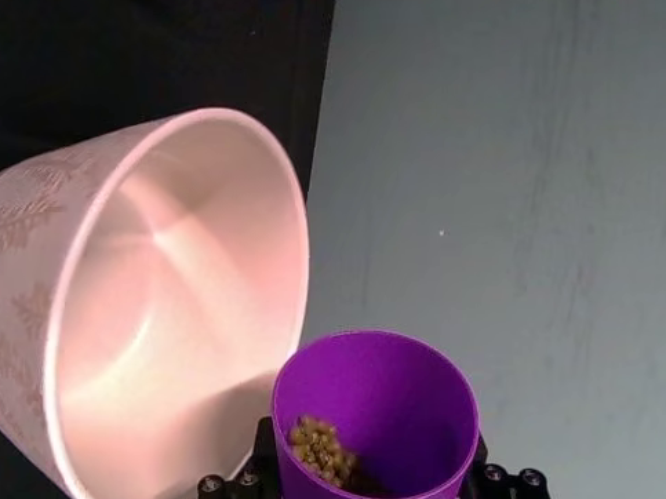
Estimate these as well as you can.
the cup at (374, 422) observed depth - 16.1 cm.
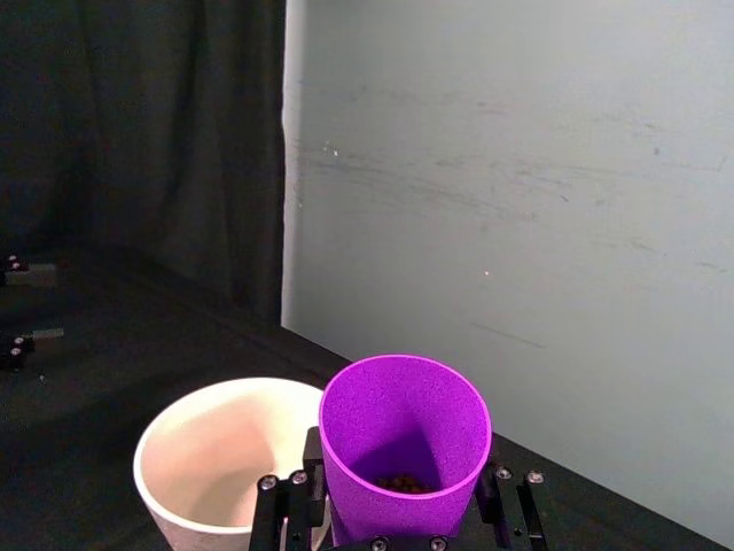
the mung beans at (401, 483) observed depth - 16.2 cm.
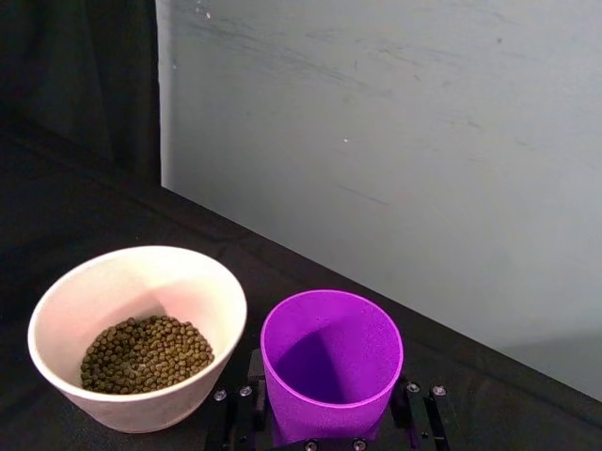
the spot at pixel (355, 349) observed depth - 15.3 cm.
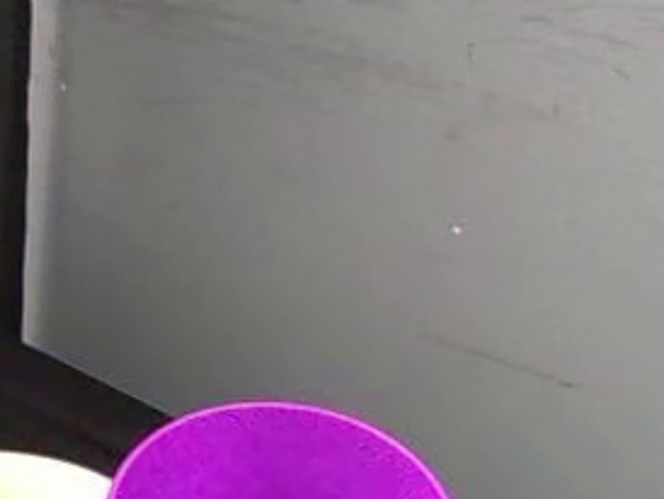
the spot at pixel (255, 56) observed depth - 79.0 cm.
